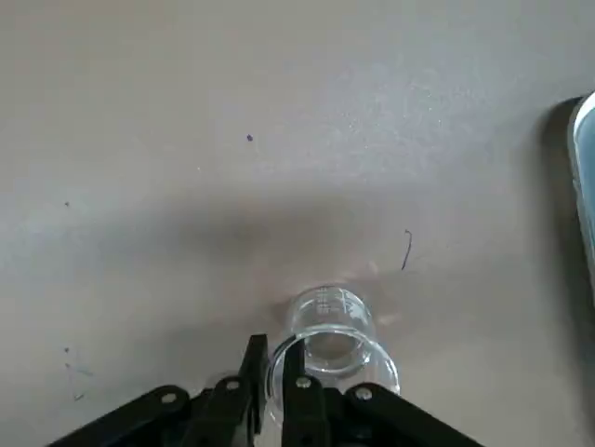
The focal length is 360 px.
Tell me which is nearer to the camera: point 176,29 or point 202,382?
point 176,29

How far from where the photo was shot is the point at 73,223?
18.9cm

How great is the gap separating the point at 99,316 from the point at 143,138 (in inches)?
3.90

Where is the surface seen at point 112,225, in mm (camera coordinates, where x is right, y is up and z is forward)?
(-98, 0, 188)

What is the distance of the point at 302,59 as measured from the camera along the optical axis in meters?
0.173

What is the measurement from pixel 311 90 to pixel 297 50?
0.020 metres

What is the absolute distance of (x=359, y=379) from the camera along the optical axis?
19.5 cm

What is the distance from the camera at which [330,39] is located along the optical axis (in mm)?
172

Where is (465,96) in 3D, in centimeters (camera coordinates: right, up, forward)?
(8.0, 6.2, 17.2)

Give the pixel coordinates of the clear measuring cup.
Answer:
[330,345]

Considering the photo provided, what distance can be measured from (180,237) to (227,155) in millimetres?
49

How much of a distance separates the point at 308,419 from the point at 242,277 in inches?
4.29

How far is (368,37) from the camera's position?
171mm

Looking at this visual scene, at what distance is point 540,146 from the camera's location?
17.3 cm

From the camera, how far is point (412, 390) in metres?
0.192

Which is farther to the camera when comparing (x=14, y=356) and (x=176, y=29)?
(x=14, y=356)

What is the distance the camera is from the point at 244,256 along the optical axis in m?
0.187
